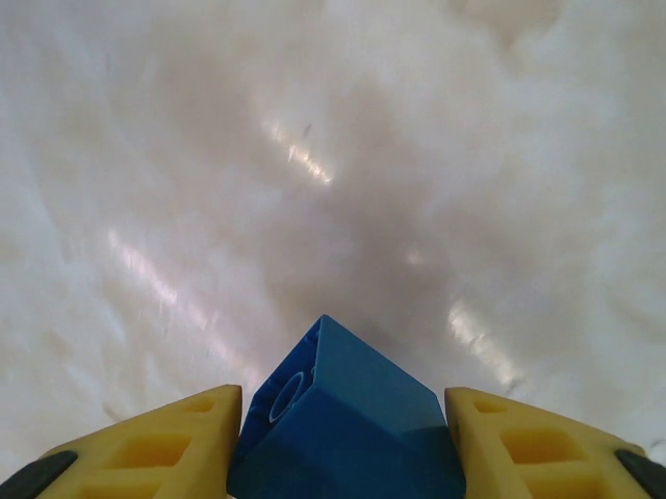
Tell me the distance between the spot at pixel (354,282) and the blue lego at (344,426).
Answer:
The Euclidean distance from the spot at pixel (354,282) to the blue lego at (344,426) measures 6.6 centimetres.
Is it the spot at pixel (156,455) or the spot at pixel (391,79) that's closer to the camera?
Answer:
Comparing the spot at pixel (156,455) and the spot at pixel (391,79), the smaller distance from the camera belongs to the spot at pixel (156,455).
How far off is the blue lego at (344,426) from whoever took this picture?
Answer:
From the viewpoint of this photo, the blue lego at (344,426) is 7.5 centimetres away.
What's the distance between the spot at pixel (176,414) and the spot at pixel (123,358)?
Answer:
The Euclidean distance from the spot at pixel (176,414) to the spot at pixel (123,358) measures 8.4 centimetres.
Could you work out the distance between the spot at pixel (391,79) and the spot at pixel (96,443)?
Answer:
The 3D distance between the spot at pixel (391,79) and the spot at pixel (96,443) comes to 12.1 centimetres.
